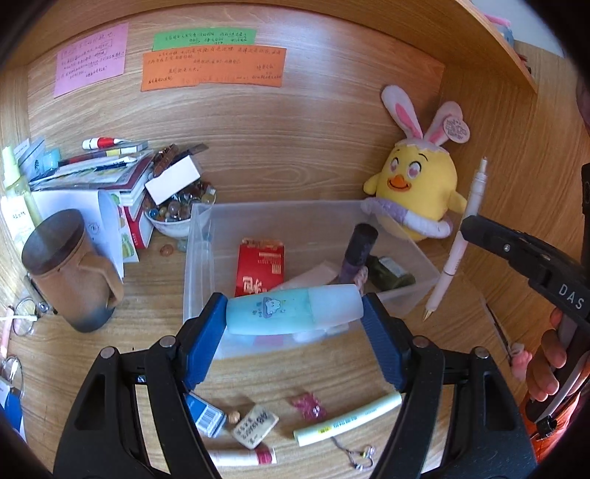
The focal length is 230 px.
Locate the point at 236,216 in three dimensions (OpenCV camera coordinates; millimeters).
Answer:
(-73, -27, 273)

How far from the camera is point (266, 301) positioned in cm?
11.0

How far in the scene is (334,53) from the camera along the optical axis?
0.26 m

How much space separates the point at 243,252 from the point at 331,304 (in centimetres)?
17.9

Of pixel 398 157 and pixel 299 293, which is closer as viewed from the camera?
pixel 299 293

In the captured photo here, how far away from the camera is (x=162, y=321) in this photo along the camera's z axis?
0.683 feet

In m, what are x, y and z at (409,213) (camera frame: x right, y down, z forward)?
(0.171, -0.036, 0.305)

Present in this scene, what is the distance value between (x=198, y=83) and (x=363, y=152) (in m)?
0.31

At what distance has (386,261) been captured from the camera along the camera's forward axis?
27.1 cm

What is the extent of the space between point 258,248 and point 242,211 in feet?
0.17

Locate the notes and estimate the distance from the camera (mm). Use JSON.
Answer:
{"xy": [214, 67], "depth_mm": 236}

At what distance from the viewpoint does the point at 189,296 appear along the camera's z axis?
0.16m

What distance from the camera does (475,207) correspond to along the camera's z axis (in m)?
0.12

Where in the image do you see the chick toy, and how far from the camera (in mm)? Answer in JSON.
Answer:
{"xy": [419, 180], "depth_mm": 306}

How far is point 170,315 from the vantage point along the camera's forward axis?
0.22 m

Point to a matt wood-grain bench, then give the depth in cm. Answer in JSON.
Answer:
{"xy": [258, 172], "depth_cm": 36.7}

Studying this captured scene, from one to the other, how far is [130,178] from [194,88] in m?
0.16

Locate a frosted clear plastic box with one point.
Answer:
(310, 224)

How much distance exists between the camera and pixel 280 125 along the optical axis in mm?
325

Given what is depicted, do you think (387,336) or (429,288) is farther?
(429,288)

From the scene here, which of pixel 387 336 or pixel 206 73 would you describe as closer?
pixel 387 336
